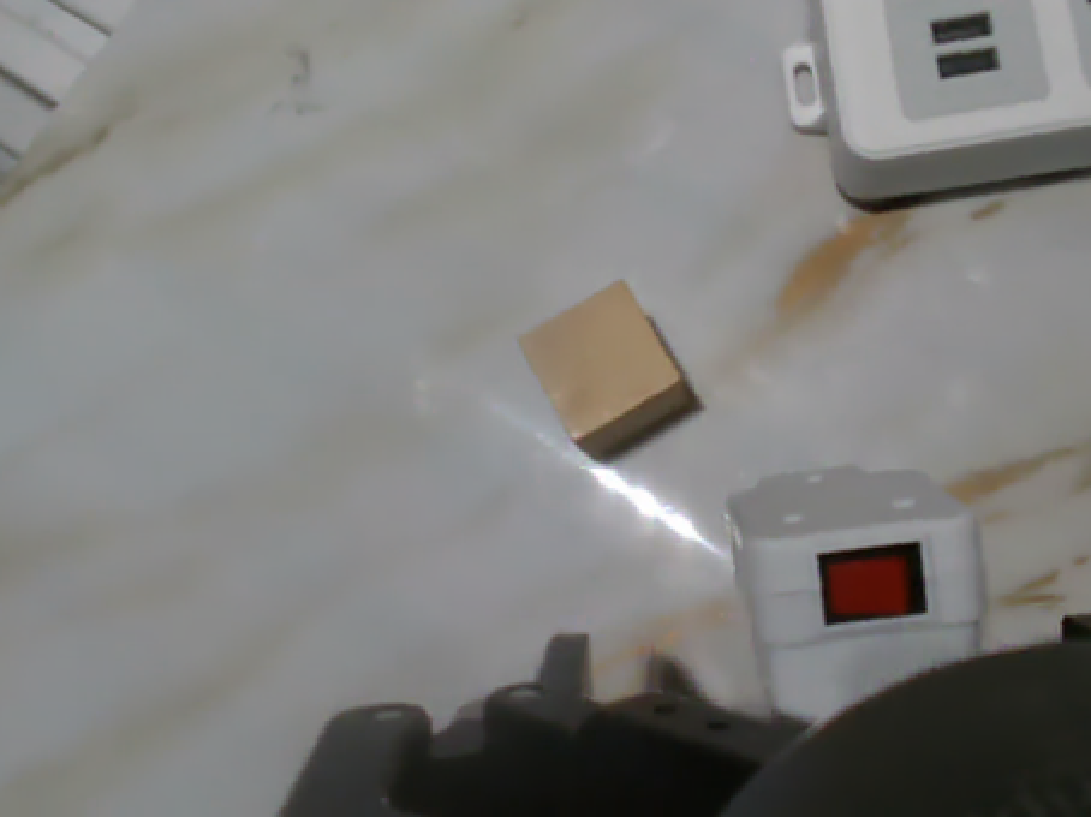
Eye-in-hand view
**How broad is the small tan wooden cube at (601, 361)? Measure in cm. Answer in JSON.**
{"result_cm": 2.9}

